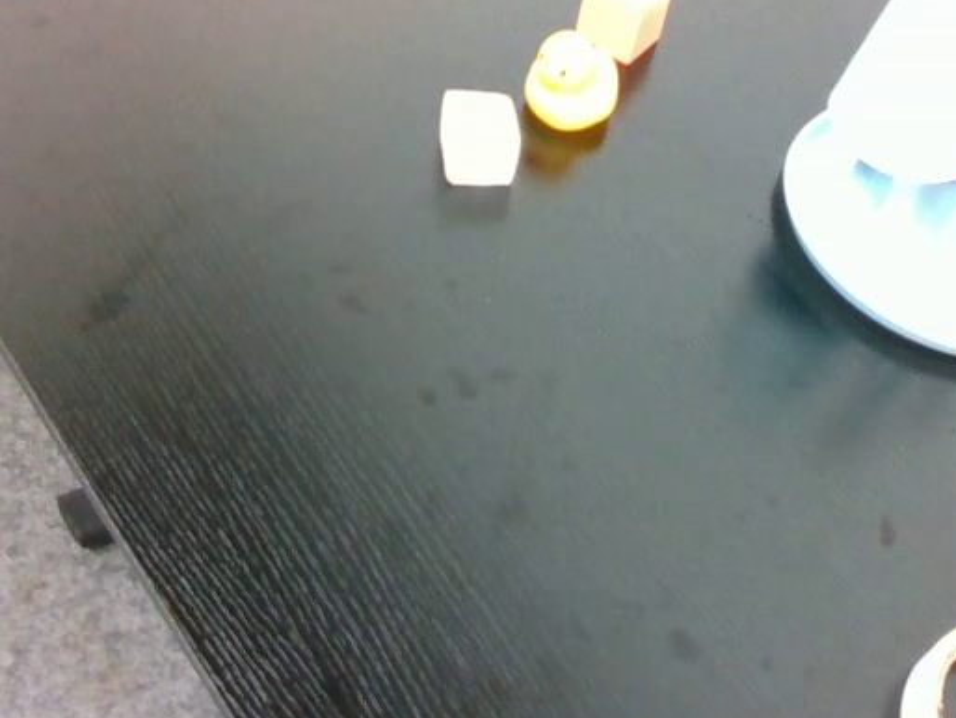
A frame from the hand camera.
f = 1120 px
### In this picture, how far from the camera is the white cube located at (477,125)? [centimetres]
Roughly 56.8 cm from the viewpoint.

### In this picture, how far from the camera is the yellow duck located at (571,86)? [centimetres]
Roughly 59.8 cm from the viewpoint.

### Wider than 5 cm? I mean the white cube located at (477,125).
no

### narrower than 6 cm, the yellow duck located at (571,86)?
yes

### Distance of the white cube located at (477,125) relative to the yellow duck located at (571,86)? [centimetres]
Close to 6.3 cm.

